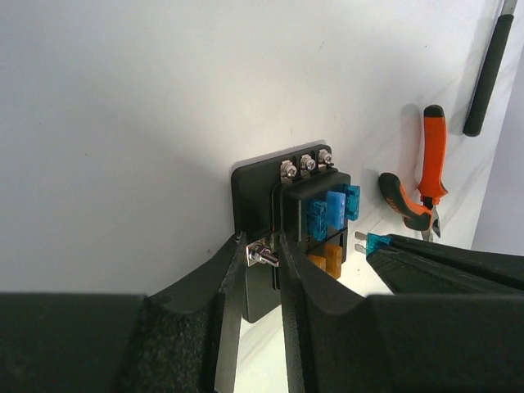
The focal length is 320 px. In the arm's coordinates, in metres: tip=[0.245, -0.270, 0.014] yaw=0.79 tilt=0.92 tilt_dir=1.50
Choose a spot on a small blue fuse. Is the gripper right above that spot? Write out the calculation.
Small blue fuse: pixel (336, 200)
Spot straight below the gripper: (238, 231)
Error right in the image ≈ 0.040 m
Error up in the image ≈ 0.012 m
Image right, in the arm's axes = (cos(yaw), sin(yaw)) = (cos(0.79), sin(0.79)) = (0.704, 0.710)
Image up, in the arm's axes = (-sin(yaw), cos(yaw)) = (-0.710, 0.704)
Move = error right × image right + error up × image up = 0.040 × (0.704, 0.710) + 0.012 × (-0.710, 0.704) = (0.020, 0.037) m
Target = tip + move = (0.245, -0.270) + (0.020, 0.037) = (0.265, -0.233) m
Length of the move = √(0.020² + 0.037²) = 0.042 m
Lined up (within 0.02 m)? 0.042 ≥ 0.02, so no
